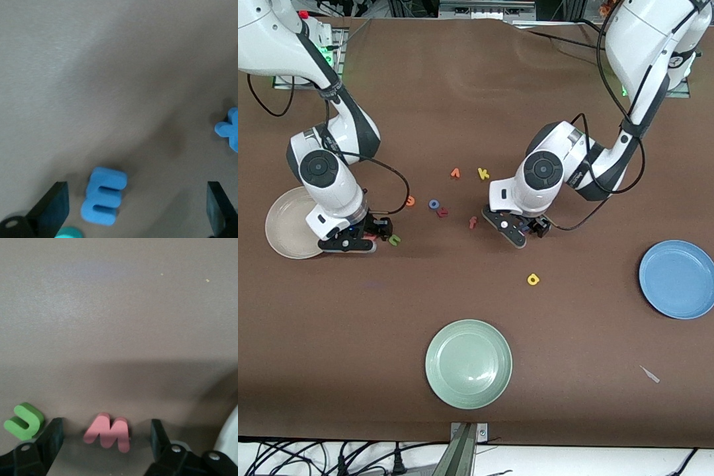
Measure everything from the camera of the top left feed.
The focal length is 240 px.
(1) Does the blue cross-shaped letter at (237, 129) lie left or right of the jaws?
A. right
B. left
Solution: A.
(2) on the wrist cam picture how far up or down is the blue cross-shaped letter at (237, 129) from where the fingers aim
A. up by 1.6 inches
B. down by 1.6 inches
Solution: A.
